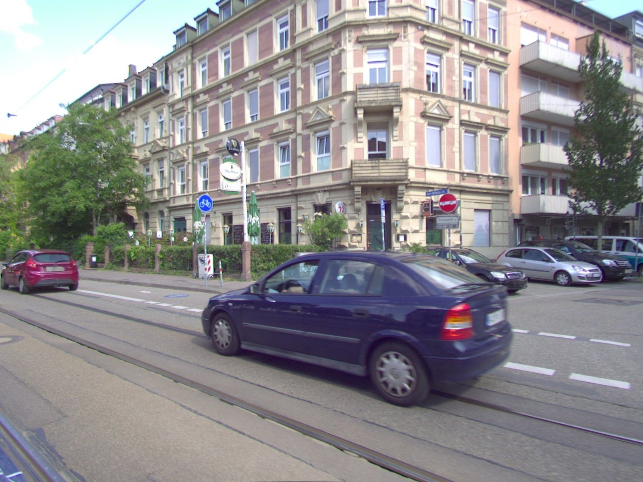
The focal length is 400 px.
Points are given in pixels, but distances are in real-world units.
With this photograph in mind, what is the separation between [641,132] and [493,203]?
6.82 m

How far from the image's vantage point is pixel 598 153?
1878 centimetres

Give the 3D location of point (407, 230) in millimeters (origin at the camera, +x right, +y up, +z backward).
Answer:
(4104, 473, -19506)

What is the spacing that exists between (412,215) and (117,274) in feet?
49.8

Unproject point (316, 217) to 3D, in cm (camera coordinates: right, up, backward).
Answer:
(-30, 122, -2141)

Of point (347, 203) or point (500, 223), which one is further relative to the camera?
point (500, 223)

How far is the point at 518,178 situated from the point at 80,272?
73.9 feet

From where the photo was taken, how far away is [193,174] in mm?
28341

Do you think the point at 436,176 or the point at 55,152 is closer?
the point at 436,176

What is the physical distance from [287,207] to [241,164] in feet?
22.2

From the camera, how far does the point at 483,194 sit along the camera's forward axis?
2226 cm

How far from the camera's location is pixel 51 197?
2523 cm

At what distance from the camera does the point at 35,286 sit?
38.8ft

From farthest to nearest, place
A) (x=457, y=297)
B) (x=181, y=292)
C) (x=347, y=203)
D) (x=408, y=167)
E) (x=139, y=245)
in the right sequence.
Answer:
(x=139, y=245), (x=347, y=203), (x=408, y=167), (x=181, y=292), (x=457, y=297)

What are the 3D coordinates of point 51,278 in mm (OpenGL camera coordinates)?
(-8331, -1113, -11932)

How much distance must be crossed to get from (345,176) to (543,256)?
360 inches

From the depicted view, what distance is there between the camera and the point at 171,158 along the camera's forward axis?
29.5 meters

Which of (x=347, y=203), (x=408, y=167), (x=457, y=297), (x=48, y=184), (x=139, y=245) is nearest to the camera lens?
(x=457, y=297)

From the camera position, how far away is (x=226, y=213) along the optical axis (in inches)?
1033

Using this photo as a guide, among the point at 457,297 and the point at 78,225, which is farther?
the point at 78,225

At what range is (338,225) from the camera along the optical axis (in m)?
18.7

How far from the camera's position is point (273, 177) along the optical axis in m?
23.2

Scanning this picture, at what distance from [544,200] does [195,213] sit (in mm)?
20006
